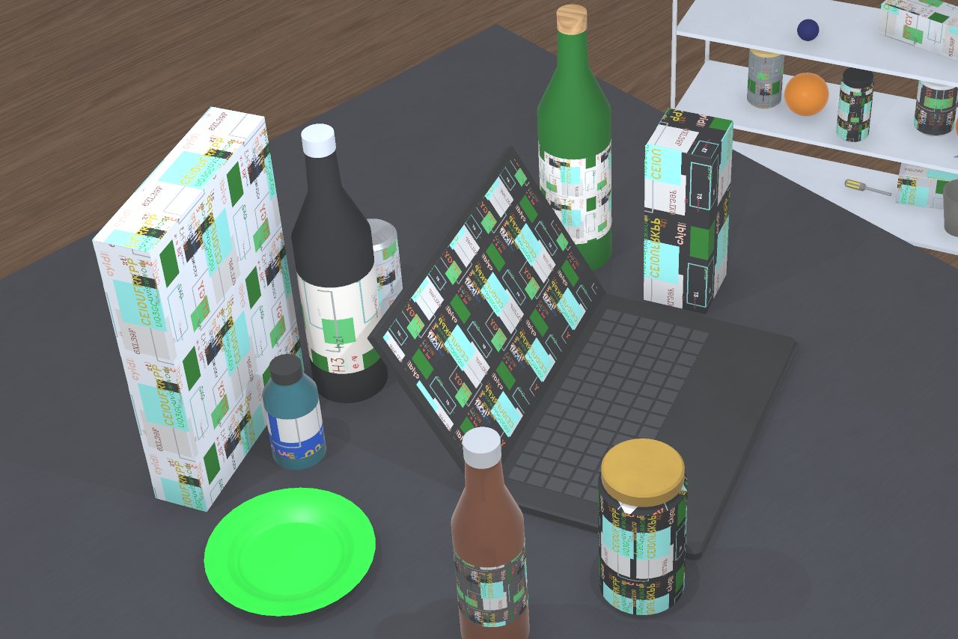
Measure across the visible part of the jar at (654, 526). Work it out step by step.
Actual size: about 7.3 cm
Opposite edges: (599, 526), (685, 526)
Apparent size = 685 - 599 = 86 px
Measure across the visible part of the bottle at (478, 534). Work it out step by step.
Actual size: about 5.9 cm
Opposite edges: (452, 536), (524, 531)
Apparent size = sqrt((524 - 452)^2 + (536 - 531)^2) = 72 px
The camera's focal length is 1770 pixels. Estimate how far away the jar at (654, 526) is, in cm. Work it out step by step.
Depth = focal length * actual size / apparent size = 1770 * 7.3 / 86 = 150.2 cm
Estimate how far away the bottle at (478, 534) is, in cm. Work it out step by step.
Depth = focal length * actual size / apparent size = 1770 * 5.9 / 72 = 145.0 cm
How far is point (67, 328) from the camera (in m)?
1.891
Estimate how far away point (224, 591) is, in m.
1.577
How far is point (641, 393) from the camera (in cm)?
174.7
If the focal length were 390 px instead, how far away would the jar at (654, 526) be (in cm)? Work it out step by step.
Depth = focal length * actual size / apparent size = 390 * 7.3 / 86 = 33.1 cm
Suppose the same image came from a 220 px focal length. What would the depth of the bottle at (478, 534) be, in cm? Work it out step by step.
Depth = focal length * actual size / apparent size = 220 * 5.9 / 72 = 18.0 cm
